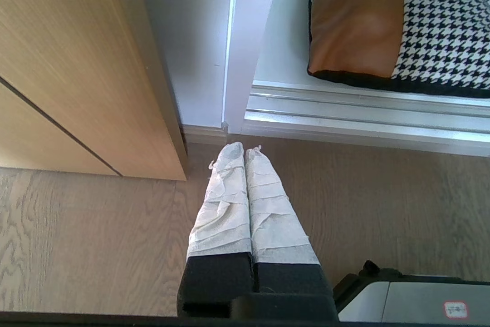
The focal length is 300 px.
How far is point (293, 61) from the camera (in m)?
0.735
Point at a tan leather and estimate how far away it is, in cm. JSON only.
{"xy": [356, 25], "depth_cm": 60.9}
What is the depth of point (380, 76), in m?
0.640
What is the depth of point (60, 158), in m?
0.599
